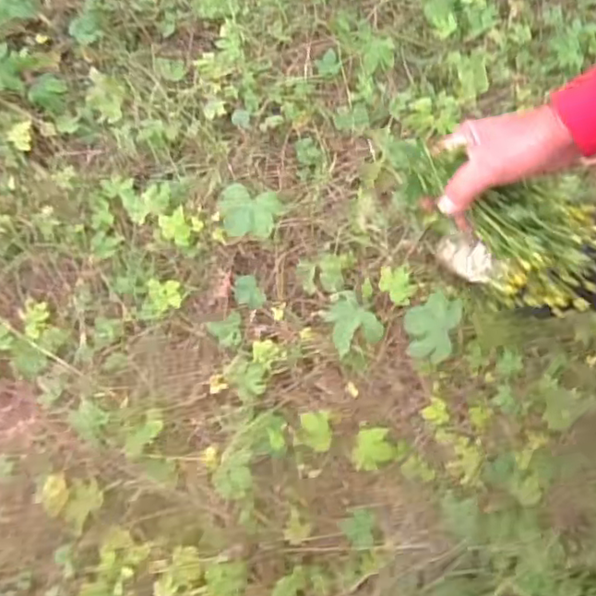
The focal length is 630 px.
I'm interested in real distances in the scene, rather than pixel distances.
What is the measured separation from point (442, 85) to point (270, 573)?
91.8 cm

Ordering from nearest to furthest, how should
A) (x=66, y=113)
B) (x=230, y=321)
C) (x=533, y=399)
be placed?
(x=533, y=399)
(x=230, y=321)
(x=66, y=113)

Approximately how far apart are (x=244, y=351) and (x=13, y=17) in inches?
31.43

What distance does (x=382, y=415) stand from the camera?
45.32 inches

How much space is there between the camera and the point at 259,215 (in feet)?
3.334

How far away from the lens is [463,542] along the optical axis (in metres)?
1.019

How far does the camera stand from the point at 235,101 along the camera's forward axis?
1172 mm

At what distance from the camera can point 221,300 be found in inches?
46.02

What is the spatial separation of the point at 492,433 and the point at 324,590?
0.367 m

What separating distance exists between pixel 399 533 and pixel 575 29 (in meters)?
0.947

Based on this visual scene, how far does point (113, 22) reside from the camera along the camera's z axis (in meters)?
1.228

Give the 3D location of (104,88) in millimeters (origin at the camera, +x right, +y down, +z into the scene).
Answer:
(-370, -406, 1207)

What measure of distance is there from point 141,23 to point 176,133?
28.3cm

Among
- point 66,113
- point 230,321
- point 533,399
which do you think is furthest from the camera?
point 66,113

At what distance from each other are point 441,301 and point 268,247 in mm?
341

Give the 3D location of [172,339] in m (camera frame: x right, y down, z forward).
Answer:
(-0.222, 0.070, 1.173)

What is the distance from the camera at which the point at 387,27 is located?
3.875ft

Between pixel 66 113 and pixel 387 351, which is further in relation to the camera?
pixel 66 113

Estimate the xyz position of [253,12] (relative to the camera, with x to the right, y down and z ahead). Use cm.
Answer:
(-8.9, -56.5, 119.9)

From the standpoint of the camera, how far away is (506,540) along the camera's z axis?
102.7 cm

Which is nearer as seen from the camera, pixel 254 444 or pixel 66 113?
pixel 254 444

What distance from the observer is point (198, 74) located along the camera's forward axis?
1.180 meters

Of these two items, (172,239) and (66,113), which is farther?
(66,113)
